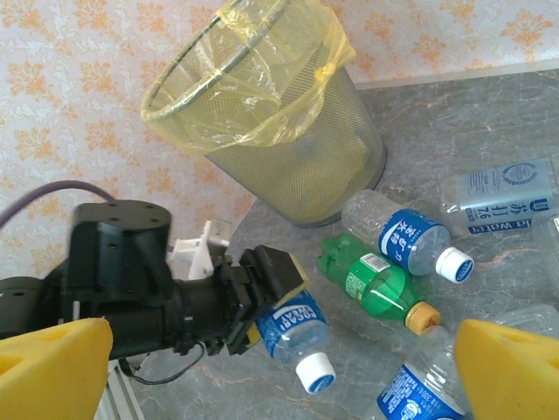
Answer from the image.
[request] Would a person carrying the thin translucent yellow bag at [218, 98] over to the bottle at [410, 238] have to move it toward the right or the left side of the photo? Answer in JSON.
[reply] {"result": "right"}
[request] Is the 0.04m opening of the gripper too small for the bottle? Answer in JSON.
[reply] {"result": true}
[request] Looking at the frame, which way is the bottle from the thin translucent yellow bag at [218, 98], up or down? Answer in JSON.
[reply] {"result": "down"}
